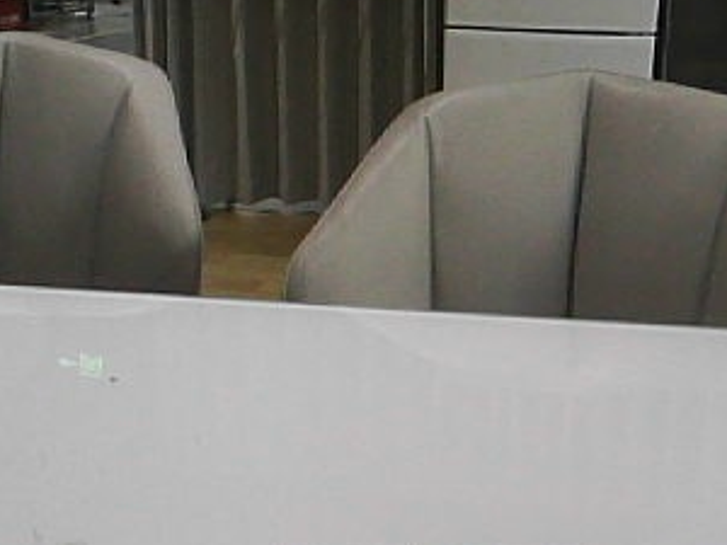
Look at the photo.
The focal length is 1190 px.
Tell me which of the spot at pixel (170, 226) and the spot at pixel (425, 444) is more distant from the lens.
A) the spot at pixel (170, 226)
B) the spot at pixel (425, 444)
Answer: A
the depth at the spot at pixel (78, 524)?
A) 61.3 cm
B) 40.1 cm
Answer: A
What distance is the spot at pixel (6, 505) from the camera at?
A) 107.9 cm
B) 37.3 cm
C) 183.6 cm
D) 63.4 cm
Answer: D
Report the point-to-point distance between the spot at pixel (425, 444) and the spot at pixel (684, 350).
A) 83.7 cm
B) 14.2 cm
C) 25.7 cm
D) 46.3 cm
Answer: C
